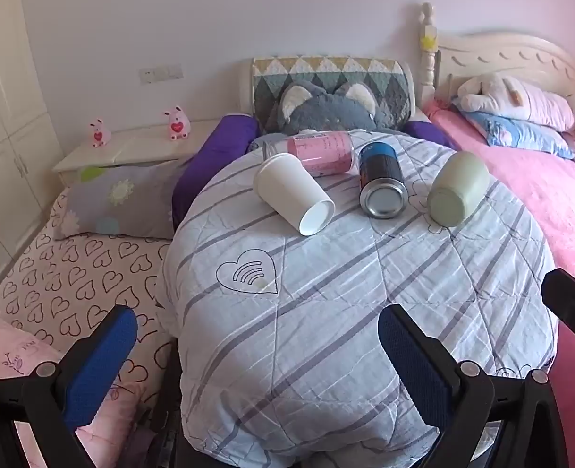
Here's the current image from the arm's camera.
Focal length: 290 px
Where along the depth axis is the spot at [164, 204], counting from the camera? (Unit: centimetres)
Roughly 97.8 centimetres from the viewpoint.

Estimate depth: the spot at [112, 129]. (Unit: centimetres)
I'd say 144.3 centimetres.

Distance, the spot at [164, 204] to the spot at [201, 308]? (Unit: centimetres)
roughly 80.3 centimetres

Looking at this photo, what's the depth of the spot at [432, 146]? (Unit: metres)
About 0.538 metres from the camera.

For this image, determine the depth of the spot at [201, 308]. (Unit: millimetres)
281 millimetres from the camera.

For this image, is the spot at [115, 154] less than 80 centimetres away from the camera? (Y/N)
N

